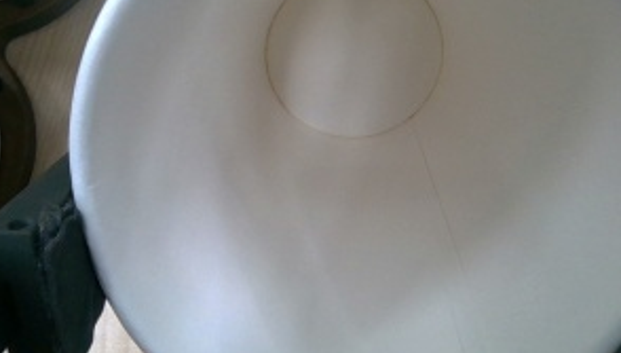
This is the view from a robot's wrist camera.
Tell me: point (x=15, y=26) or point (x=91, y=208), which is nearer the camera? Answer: point (x=91, y=208)
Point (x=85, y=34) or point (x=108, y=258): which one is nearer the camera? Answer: point (x=108, y=258)
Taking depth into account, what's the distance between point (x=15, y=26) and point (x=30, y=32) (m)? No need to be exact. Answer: about 0.01 meters
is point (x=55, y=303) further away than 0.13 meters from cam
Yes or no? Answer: no
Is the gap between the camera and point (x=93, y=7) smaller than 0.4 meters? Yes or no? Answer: yes
